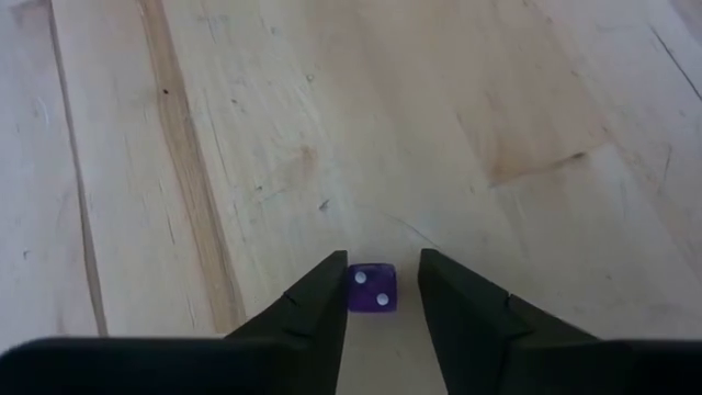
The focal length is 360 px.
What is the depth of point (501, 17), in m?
0.132
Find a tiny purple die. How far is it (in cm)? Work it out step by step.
Position in the image: (371, 289)
Edge pixels: (372, 263), (372, 312)
Apparent span = 312 − 263 = 49 px
Actual span ≈ 1.4 cm
Depth = focal length × actual span / apparent span = 360 × 1.4 / 49 = 10.3 cm
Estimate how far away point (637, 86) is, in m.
0.121
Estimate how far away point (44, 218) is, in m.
0.122
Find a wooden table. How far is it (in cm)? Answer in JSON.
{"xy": [461, 99], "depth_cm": 12.4}
